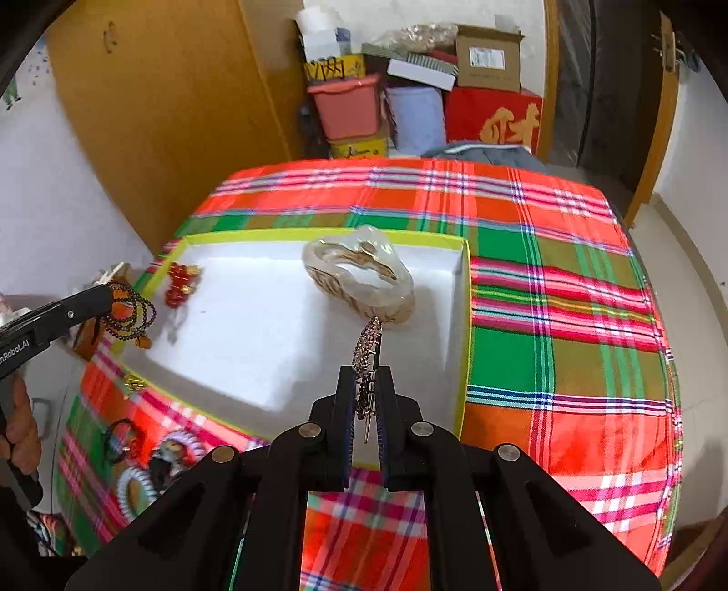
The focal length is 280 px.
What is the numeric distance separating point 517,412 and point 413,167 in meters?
0.285

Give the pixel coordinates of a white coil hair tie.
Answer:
[137, 491]

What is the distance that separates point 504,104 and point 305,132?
71.2 centimetres

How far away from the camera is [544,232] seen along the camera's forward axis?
21.5cm

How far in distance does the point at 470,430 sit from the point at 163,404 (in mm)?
226

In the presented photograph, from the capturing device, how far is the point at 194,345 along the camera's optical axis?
0.660 ft

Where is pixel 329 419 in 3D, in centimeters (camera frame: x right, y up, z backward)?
(-1.1, -3.7, -8.6)

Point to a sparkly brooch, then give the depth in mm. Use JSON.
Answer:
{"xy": [367, 353], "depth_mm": 136}

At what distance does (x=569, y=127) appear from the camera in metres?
0.988

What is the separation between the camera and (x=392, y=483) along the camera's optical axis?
6.5cm

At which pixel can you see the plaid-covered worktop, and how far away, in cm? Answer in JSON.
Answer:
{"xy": [569, 328], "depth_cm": 16.0}

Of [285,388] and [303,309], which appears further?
[303,309]

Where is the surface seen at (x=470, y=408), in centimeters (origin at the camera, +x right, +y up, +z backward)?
(6.3, -6.0, -14.6)

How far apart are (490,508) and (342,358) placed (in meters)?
0.131

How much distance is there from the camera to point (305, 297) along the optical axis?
213 mm

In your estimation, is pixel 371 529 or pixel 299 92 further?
pixel 299 92

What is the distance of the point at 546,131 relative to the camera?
0.806 m

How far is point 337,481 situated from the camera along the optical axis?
0.064 metres

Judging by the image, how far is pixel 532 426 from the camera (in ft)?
0.427

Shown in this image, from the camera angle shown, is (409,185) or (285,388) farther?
(409,185)
